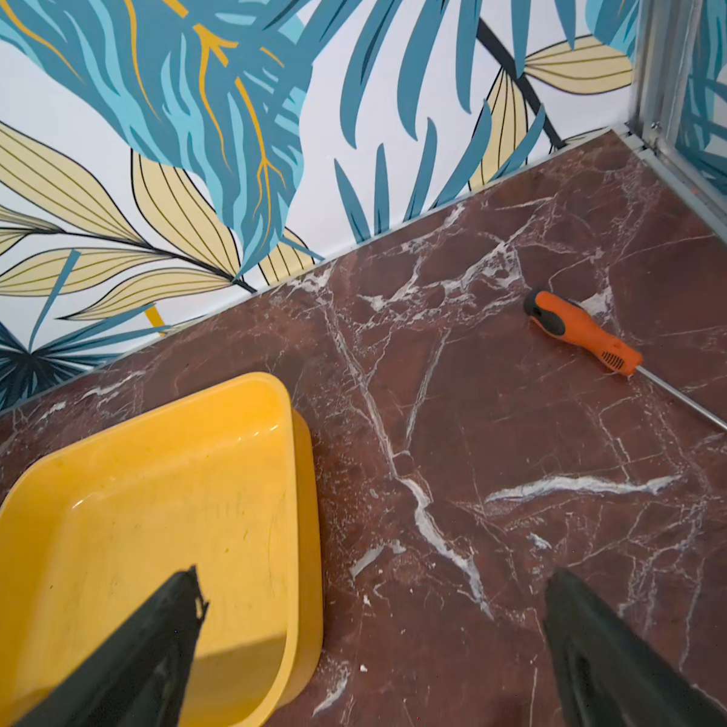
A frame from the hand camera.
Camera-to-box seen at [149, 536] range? ~42.1 centimetres.
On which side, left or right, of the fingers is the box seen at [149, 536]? Left.
